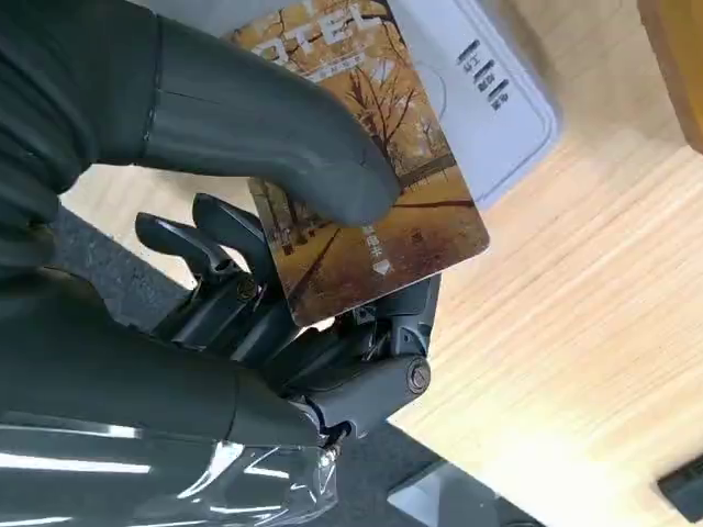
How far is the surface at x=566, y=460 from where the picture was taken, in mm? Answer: Somewhere near 328 millimeters.
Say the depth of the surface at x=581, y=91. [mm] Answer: 197 millimeters from the camera.
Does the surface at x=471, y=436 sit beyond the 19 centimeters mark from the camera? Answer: yes
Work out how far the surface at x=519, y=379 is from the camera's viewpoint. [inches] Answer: Its depth is about 11.1 inches.
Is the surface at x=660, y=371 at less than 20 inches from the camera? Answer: yes
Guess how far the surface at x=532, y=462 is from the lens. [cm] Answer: About 32.5 centimeters.
